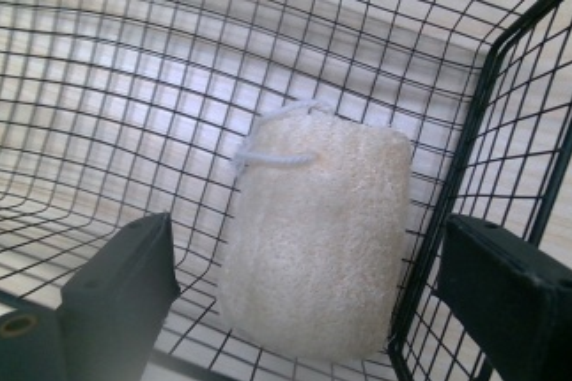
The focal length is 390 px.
<question>Depth comparison between the basket and the pale loofah sponge: which is farther?</question>
<answer>the basket</answer>
<question>Would you say the pale loofah sponge is wider than 100 mm?</question>
<answer>no</answer>
